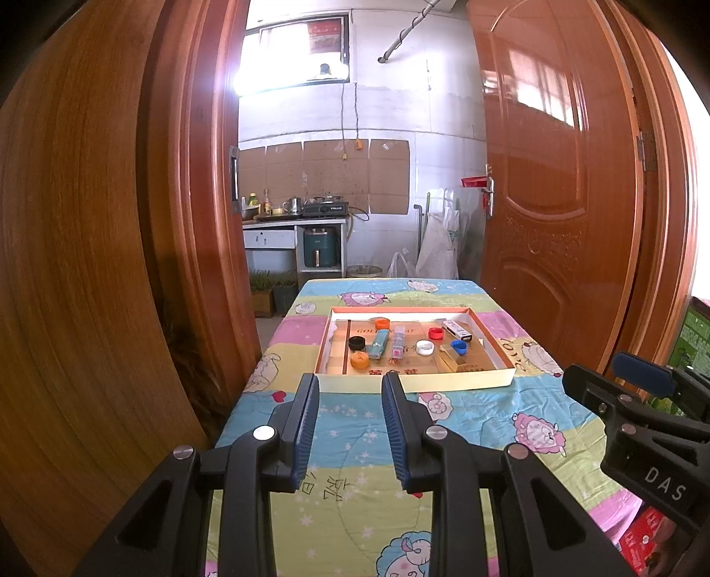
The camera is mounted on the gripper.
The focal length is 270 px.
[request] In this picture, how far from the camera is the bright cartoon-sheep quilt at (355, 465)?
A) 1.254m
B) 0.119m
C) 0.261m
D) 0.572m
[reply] C) 0.261m
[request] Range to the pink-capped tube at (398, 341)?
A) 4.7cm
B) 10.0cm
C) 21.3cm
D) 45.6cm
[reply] D) 45.6cm
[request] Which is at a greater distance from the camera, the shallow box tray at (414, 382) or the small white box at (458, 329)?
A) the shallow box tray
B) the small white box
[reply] B) the small white box
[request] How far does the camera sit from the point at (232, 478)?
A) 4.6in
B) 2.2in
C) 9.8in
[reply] B) 2.2in
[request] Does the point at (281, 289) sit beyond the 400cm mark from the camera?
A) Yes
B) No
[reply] B) No
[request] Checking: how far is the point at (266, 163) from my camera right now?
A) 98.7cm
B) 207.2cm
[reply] B) 207.2cm
